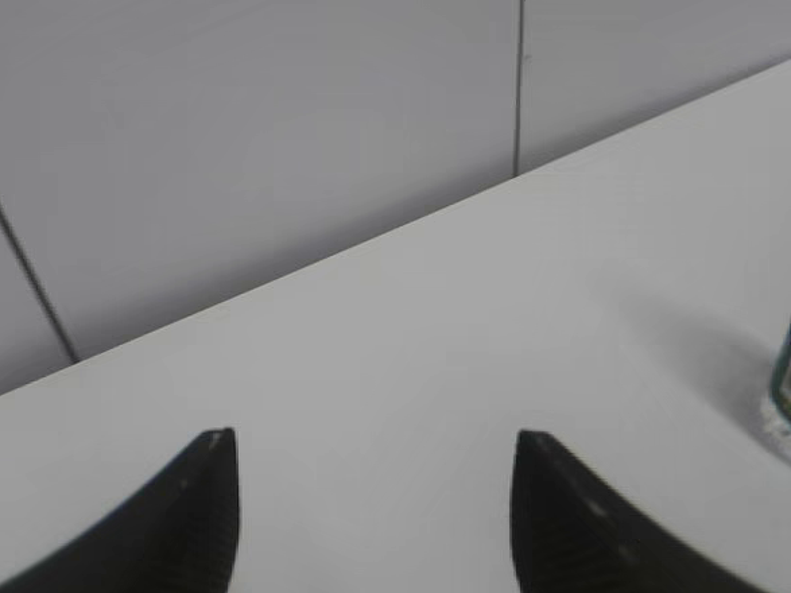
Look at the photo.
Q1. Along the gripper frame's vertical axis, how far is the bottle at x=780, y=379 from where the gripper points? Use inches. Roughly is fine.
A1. Down by 3 inches

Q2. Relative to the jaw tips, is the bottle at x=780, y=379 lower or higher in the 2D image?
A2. Higher

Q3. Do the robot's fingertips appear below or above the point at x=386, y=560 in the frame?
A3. Above

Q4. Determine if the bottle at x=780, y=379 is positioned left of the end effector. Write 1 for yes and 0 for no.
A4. 0

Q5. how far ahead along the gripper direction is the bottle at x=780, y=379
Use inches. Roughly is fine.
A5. About 7 inches

